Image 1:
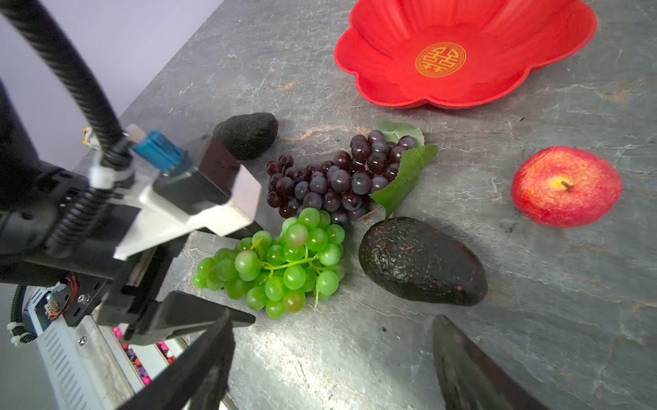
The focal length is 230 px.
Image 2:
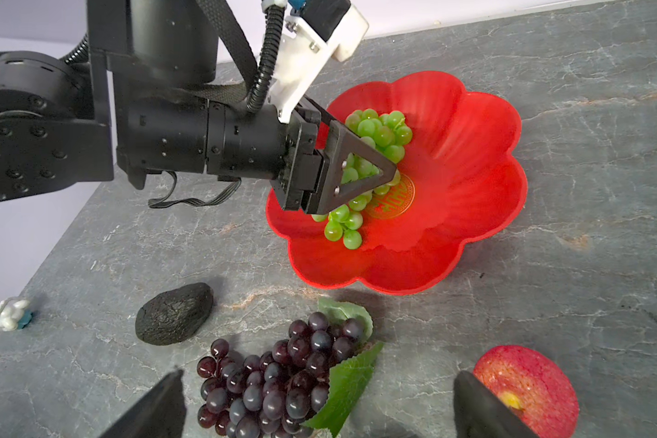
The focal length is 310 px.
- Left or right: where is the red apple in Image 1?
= right
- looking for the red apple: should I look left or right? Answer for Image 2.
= right
